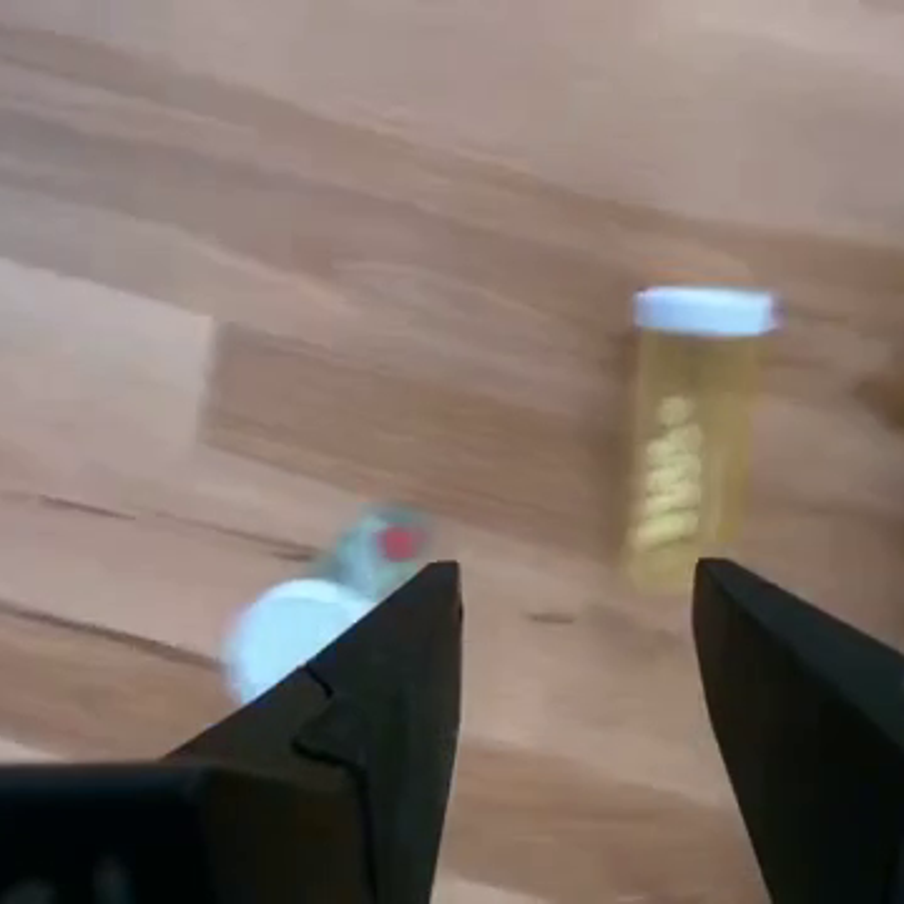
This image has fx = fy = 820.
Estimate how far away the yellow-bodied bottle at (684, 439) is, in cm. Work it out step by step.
True size ≈ 2.7 cm
Opposite edges: (630, 438), (746, 442)
Size in the image = √((746 − 630)² + (442 − 438)²) = 116 px
Distance from the camera = focal length × true size ÷ size in the image = 820 × 2.7 ÷ 116 = 19.1 cm
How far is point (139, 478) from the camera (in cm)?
20.6
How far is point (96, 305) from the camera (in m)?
0.197
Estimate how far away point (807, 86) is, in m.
0.174
